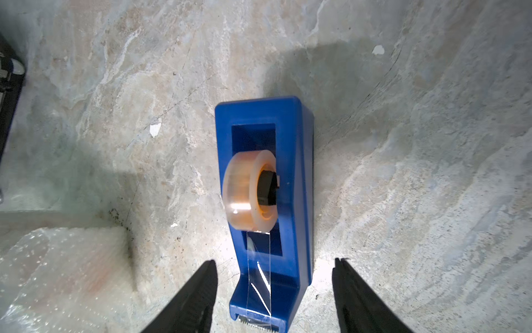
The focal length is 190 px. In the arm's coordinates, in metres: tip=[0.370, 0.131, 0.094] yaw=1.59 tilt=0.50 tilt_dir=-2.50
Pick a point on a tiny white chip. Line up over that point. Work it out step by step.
Tiny white chip: pixel (155, 130)
Spot straight below the gripper: (285, 243)
Gap right in the image ≈ -0.177 m
Gap up in the image ≈ 0.080 m
Image right, in the arm's axes = (cos(yaw), sin(yaw)) = (cos(1.59), sin(1.59)) = (-0.019, 1.000)
Image up, in the arm's axes = (-sin(yaw), cos(yaw)) = (-1.000, -0.019)
Move = gap right * image right + gap up * image up = -0.177 * (-0.019, 1.000) + 0.080 * (-1.000, -0.019) = (-0.077, -0.179) m
New position = tip + move = (0.370, 0.131) + (-0.077, -0.179) = (0.293, -0.048) m
Distance to move = sqrt((-0.077)^2 + (-0.179)^2) = 0.195 m
Lined up already (within 0.02 m)? 0.195 >= 0.02, so no
